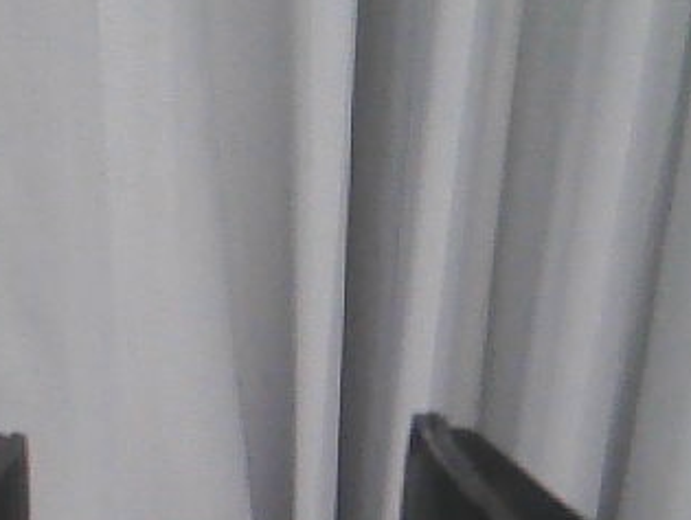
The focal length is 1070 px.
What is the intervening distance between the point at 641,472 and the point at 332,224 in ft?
0.977

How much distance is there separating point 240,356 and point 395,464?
129mm

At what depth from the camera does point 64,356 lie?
2.134 ft

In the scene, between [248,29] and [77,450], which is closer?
[248,29]

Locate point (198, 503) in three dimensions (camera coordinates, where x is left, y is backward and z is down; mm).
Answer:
(94, -685, 156)

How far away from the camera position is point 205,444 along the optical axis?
0.673 meters

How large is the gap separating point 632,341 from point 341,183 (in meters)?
0.237

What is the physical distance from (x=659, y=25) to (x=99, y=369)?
38.8cm

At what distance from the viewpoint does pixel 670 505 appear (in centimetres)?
76.6

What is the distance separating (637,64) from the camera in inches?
25.35

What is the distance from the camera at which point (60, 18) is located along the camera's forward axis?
1.953 feet

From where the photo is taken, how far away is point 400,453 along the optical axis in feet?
2.343

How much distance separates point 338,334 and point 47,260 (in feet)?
0.605

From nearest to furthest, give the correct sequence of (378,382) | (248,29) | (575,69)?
(248,29) < (575,69) < (378,382)

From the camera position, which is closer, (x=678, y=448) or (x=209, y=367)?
(x=209, y=367)

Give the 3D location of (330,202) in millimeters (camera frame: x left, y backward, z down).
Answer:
(9, -635, -34)

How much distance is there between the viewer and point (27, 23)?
59.4 cm

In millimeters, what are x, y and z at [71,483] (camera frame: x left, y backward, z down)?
(174, -673, 143)

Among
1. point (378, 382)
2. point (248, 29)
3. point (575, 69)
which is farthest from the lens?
point (378, 382)

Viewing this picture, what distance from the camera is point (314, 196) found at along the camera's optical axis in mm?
634

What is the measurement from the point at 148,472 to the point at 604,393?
0.982 ft

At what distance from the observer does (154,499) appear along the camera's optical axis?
68.1 cm

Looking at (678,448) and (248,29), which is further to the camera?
(678,448)
